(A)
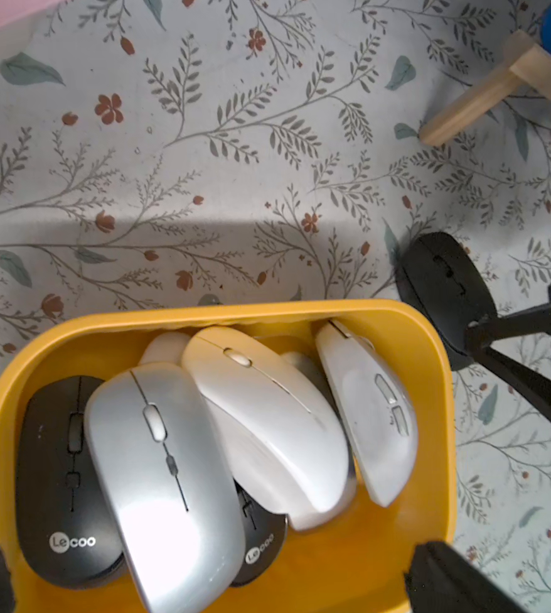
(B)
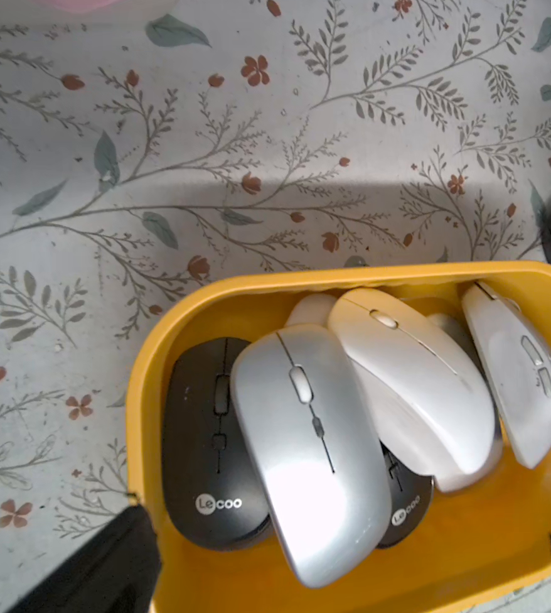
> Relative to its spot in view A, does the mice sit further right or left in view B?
right
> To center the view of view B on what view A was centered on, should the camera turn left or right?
right
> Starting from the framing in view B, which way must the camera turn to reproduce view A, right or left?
right
